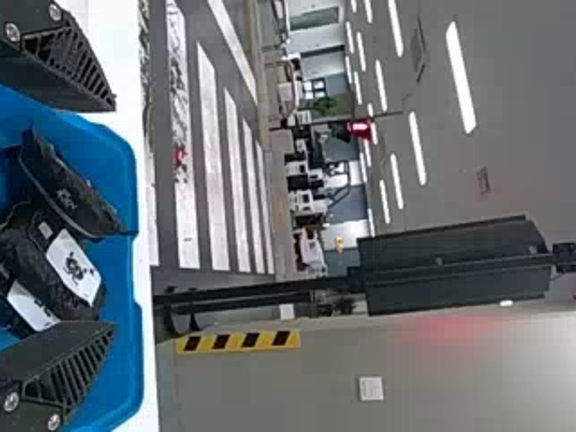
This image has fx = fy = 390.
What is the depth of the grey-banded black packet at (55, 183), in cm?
36.8
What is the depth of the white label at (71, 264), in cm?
37.9
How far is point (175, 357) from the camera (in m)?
2.46
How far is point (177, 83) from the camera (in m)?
3.14
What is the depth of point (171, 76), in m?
3.04
